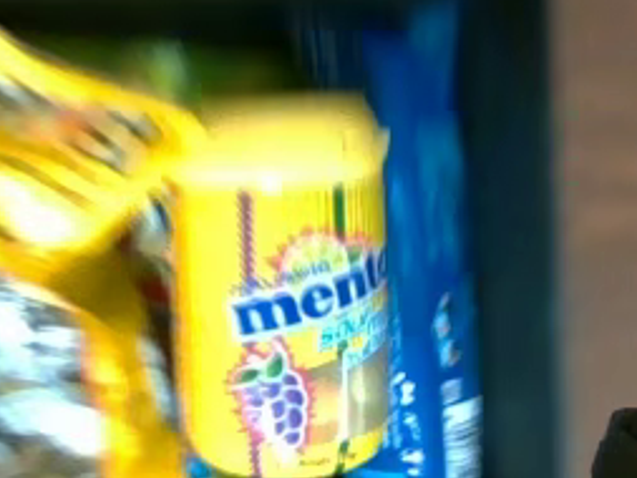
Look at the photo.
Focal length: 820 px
How far does the point at (467, 333) lie from the point of view of this shot? Reply in plain English. Approximately 24.7 centimeters.
Which one's nearer, the point at (91, 290) or the point at (474, 368)? Reply in plain English. The nearer one is the point at (91, 290).
Now find how far the point at (91, 290) is from the point at (474, 368). Reply in plain English. About 11.3 centimeters, straight-line.
Estimate how far from the lens the point at (222, 184) is. Reply in plain English. Estimated at 19.6 centimeters.
